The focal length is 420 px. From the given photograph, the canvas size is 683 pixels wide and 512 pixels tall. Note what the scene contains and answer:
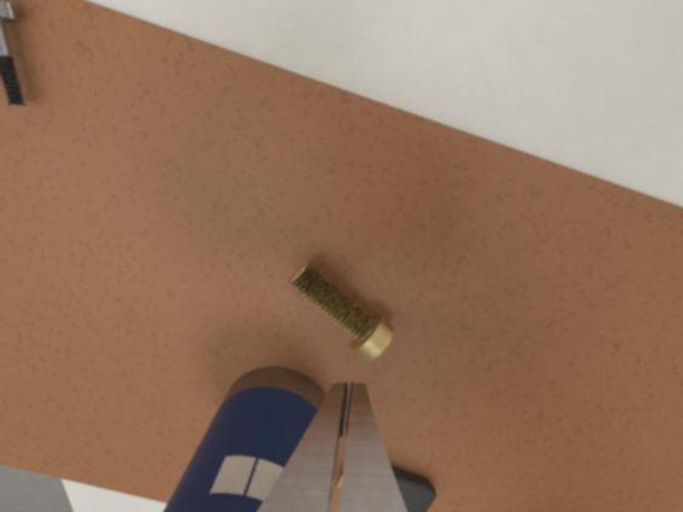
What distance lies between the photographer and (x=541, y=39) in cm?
14.3

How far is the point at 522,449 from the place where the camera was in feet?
0.65

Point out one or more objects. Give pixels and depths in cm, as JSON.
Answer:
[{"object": "bottle", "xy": [229, 476], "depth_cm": 13.7}, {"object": "bolt", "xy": [345, 313], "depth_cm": 16.8}]

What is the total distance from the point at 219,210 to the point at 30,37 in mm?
85

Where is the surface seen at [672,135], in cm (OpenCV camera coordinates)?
(12.4, -4.5, 14.9)

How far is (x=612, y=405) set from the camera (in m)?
0.19

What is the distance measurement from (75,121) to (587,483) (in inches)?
11.00

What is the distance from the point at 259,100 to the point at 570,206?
12.5cm

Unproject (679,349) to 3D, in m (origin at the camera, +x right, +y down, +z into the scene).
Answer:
(0.151, 0.042, 0.175)

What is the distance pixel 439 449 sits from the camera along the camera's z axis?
0.665ft

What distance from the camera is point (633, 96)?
0.478 ft

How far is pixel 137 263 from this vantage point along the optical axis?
183mm

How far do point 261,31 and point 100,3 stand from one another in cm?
5.5

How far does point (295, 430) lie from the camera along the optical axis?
162 mm

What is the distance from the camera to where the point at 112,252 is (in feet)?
0.60
